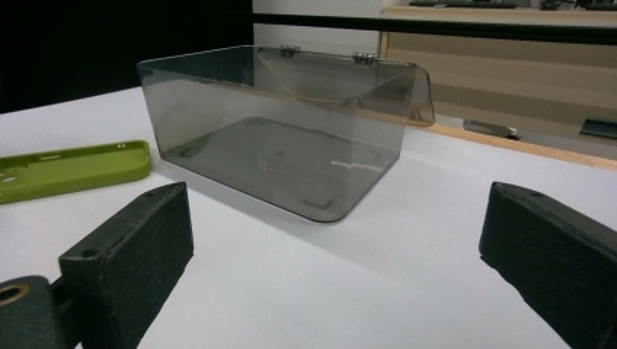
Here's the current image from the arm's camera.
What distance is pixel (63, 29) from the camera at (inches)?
33.9 inches.

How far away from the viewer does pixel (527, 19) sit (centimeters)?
106.1 centimeters.

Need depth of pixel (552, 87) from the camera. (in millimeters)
1141 millimeters.

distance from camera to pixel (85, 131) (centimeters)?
40.5 centimeters.

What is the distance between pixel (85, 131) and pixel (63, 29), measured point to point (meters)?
0.685 meters.

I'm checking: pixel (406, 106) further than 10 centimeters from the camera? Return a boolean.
True

